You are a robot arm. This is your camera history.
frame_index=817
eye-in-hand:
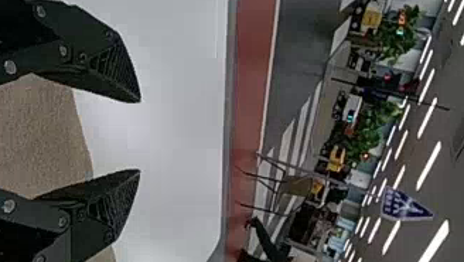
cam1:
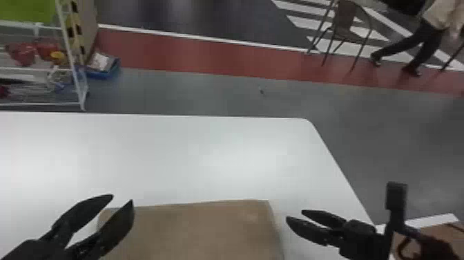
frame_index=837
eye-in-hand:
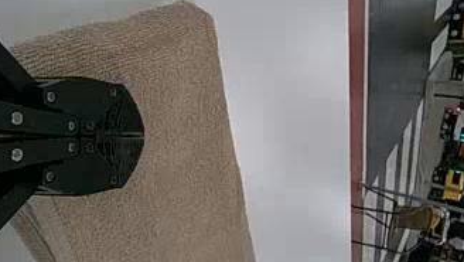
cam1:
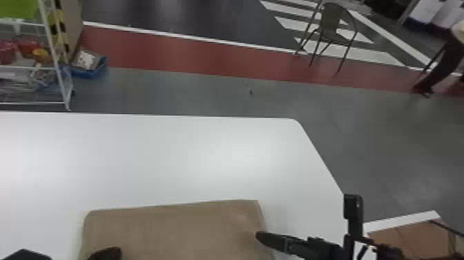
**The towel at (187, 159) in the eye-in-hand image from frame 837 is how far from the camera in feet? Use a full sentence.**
From the lens, the towel at (187, 159) in the eye-in-hand image from frame 837 is about 0.8 feet away.

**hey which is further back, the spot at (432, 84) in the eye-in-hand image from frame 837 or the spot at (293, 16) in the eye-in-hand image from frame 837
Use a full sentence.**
For the spot at (432, 84) in the eye-in-hand image from frame 837 versus the spot at (293, 16) in the eye-in-hand image from frame 837, the deeper object is the spot at (432, 84) in the eye-in-hand image from frame 837.

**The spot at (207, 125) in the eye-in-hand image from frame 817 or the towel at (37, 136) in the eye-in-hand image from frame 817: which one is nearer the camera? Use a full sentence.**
Between the spot at (207, 125) in the eye-in-hand image from frame 817 and the towel at (37, 136) in the eye-in-hand image from frame 817, the one more in the foreground is the towel at (37, 136) in the eye-in-hand image from frame 817.

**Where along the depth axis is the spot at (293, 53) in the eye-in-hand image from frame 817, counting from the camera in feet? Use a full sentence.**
In camera coordinates, the spot at (293, 53) in the eye-in-hand image from frame 817 has a depth of 12.9 feet.

